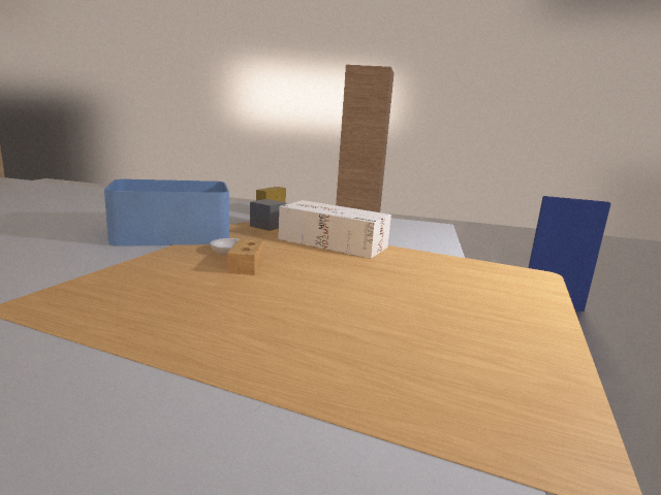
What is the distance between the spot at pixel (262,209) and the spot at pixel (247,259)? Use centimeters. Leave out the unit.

22

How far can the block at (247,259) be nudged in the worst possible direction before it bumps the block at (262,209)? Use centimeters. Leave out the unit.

15

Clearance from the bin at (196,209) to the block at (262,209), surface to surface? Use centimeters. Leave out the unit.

4

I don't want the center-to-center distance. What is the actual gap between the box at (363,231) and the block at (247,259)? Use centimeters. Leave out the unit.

10

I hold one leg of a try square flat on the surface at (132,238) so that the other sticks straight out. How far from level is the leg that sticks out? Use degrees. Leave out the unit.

0

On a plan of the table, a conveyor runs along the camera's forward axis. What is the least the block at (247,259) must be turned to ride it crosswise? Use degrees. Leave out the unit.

88

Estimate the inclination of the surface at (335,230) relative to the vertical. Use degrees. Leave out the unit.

0

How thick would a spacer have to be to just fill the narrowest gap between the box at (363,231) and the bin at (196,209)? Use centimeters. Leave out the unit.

8

